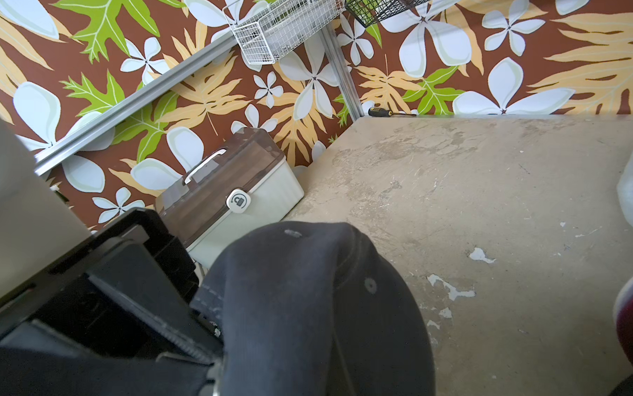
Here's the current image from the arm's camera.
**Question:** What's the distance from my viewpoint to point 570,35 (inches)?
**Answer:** approximately 16 in

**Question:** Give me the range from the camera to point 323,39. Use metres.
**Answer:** approximately 0.78 m

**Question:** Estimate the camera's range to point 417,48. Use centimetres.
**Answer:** approximately 61 cm

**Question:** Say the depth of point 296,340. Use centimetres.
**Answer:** approximately 6 cm

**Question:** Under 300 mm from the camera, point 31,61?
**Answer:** no

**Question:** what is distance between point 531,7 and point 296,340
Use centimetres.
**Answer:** approximately 63 cm

